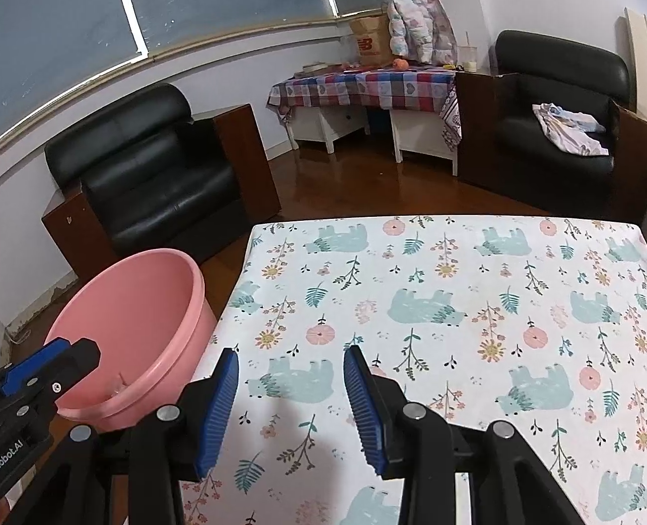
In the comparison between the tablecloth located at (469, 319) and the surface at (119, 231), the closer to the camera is the tablecloth located at (469, 319).
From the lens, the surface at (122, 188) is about 1166 millimeters away.
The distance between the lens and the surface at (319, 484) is 151 millimeters.
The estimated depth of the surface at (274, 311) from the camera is 270 millimeters.
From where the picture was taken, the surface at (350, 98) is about 1524 millimeters away.
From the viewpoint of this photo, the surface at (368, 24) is 1376 millimeters away.
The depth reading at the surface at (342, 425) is 181 millimeters.
